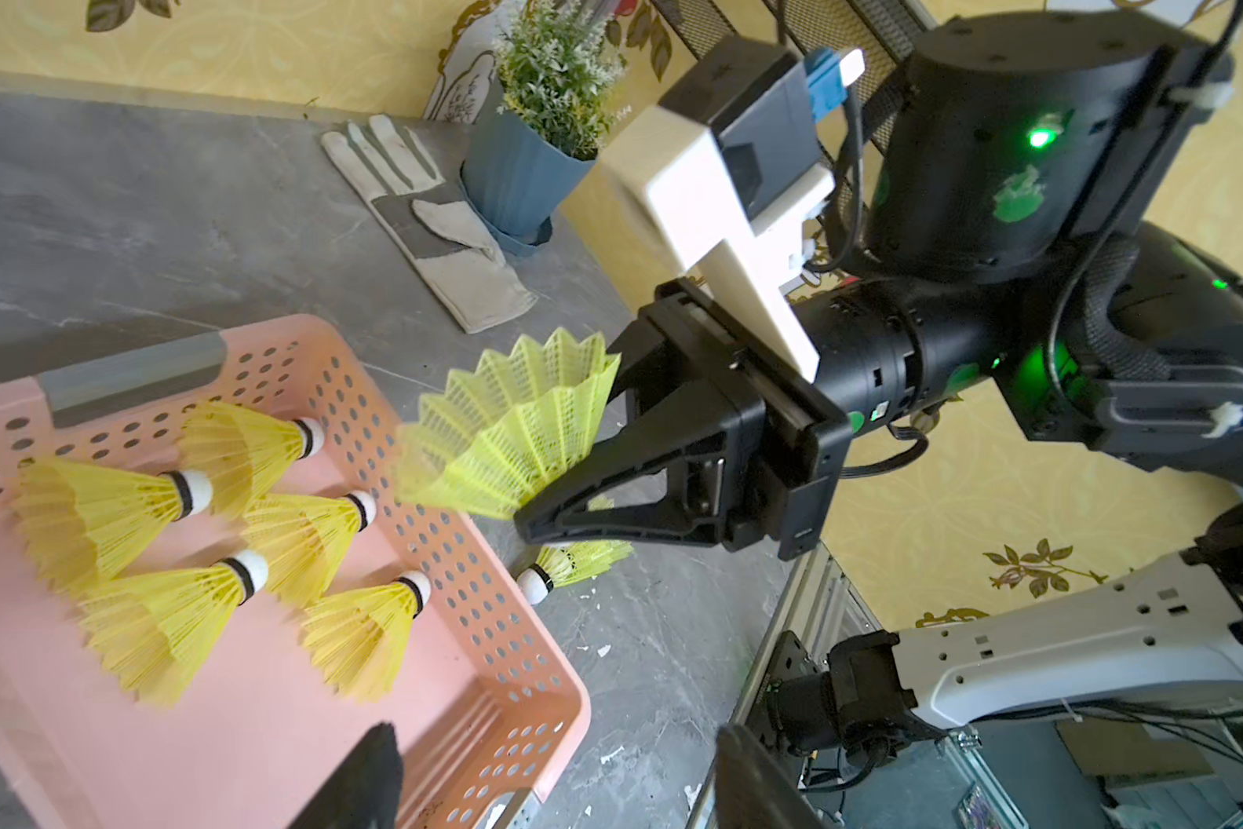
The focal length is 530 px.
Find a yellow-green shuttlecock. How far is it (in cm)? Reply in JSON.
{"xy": [505, 433], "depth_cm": 15.1}
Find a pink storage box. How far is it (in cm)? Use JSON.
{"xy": [160, 796], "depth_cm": 25.3}
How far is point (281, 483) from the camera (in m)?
0.35
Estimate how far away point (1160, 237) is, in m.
0.17
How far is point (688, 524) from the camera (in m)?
0.19
